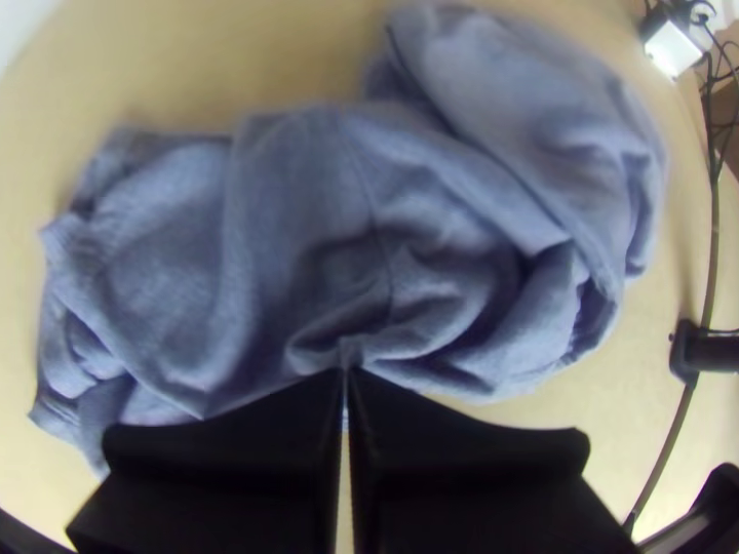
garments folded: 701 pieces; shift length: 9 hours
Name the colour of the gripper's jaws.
Black

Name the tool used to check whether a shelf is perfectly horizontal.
A spirit level

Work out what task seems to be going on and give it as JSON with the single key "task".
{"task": "handling a crumpled piece of fabric, perhaps to fold or flatten it"}

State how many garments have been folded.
701 pieces

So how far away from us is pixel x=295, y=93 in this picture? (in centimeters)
Approx. 19.5 cm

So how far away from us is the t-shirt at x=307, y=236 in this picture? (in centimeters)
Approx. 13.1 cm

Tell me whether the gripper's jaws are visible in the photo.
Yes, they are.

